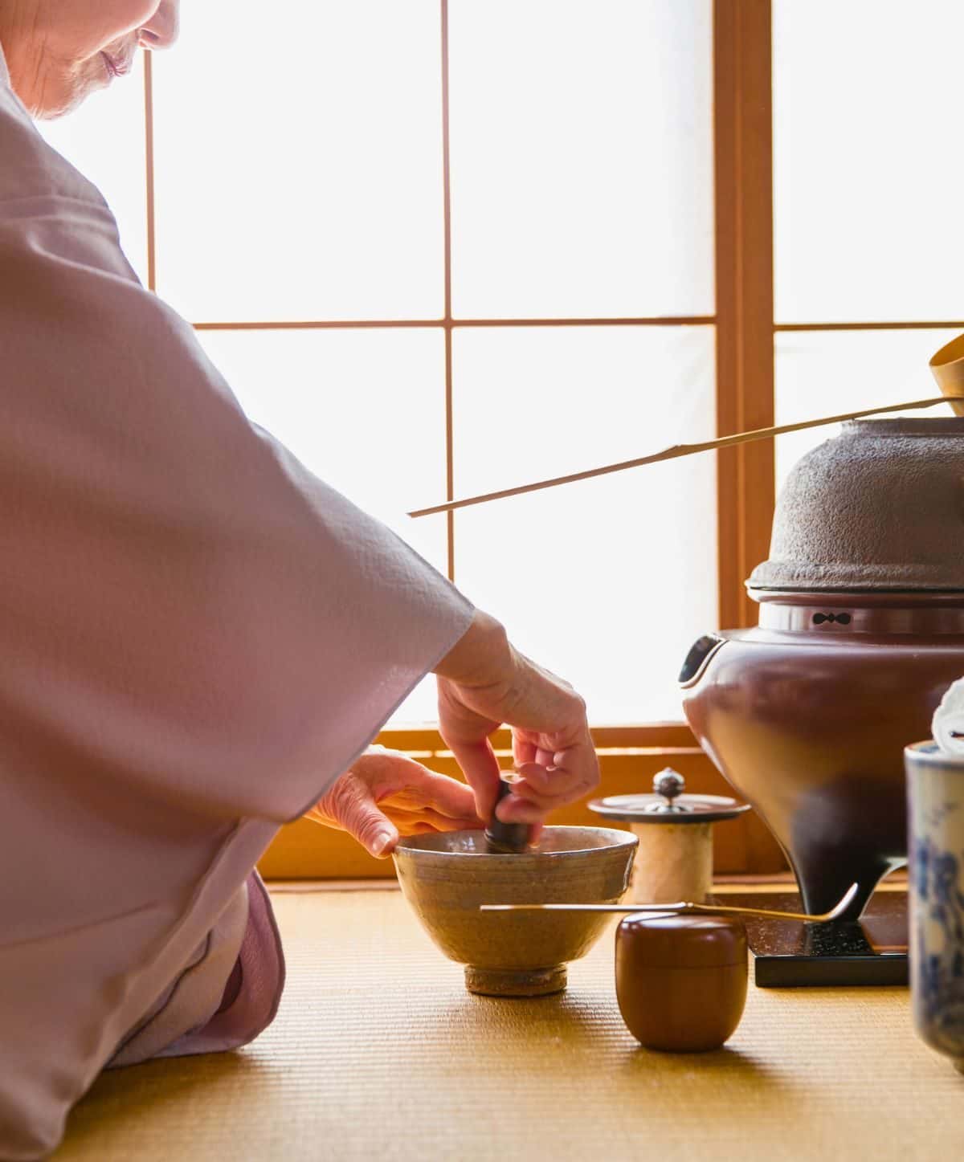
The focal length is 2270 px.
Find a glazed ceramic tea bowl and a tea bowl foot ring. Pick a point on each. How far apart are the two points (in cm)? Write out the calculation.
Glazed ceramic tea bowl: pixel (513, 881), depth ≈ 114.4 cm
Tea bowl foot ring: pixel (515, 980), depth ≈ 119.2 cm
Difference across the image ≈ 5.9 cm
Depth difference = 119.2 − 114.4 = 4.8 cm
Straight-line distance = √(difference across the image² + depth difference²) = √(5.9² + 4.8²) = 7.6 cm
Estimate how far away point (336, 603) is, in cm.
101.0
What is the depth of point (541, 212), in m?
1.618
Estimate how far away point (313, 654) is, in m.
1.006
